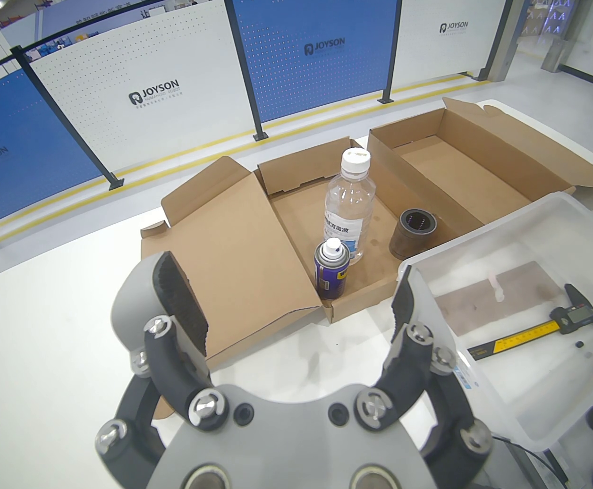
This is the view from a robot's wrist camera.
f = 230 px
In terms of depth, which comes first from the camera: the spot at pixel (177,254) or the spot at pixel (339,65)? The spot at pixel (177,254)
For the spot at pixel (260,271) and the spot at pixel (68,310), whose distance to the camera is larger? The spot at pixel (68,310)
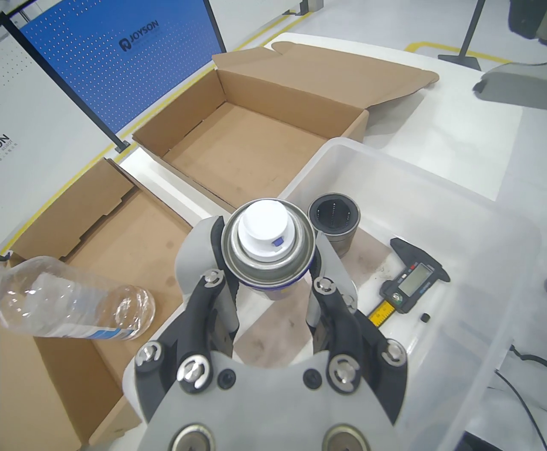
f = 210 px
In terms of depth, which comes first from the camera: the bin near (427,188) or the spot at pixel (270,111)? The bin near (427,188)
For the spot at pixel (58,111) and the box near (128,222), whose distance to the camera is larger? The spot at pixel (58,111)
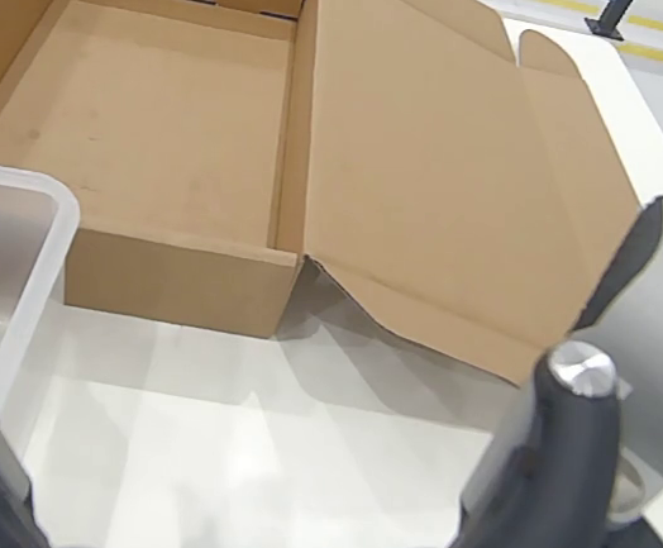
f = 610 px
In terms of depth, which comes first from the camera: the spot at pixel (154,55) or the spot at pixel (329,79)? The spot at pixel (329,79)
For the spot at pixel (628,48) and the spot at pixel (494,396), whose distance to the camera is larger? The spot at pixel (628,48)
